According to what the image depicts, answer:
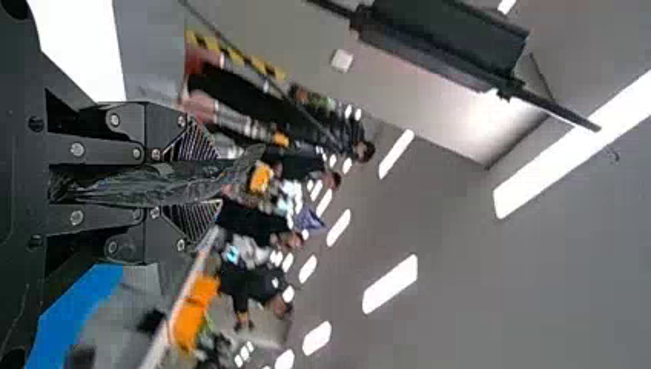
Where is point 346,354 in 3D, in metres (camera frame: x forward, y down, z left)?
(4.157, 2.152, -0.256)

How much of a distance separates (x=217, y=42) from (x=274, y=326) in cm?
505.9

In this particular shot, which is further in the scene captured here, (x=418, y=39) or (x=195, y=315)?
(x=195, y=315)

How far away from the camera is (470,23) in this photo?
4.811 ft

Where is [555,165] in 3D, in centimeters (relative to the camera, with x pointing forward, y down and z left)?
(216.3, -11.8, -150.4)

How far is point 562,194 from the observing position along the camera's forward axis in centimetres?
204.1

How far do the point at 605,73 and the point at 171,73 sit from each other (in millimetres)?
3004

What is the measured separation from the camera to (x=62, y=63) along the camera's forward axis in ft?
1.409

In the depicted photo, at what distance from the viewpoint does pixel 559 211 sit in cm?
202.0

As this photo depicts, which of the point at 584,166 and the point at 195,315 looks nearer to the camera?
the point at 584,166

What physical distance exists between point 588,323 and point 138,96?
2.950 metres

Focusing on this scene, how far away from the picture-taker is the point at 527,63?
2725 millimetres

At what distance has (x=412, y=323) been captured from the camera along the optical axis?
3076 millimetres

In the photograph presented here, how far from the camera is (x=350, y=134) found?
122.50 inches

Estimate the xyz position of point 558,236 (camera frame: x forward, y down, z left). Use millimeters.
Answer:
(1966, 315, -1386)

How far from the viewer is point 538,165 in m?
2.311

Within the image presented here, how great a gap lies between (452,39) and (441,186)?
2259 millimetres

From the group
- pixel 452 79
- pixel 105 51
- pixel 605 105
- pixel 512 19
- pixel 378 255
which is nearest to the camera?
pixel 105 51

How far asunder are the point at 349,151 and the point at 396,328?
5.990 ft

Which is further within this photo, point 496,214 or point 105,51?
point 496,214

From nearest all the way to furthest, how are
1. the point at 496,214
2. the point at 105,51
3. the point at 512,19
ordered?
the point at 105,51 < the point at 496,214 < the point at 512,19

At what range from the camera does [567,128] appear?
2210mm

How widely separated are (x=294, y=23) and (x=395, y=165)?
10.180 ft
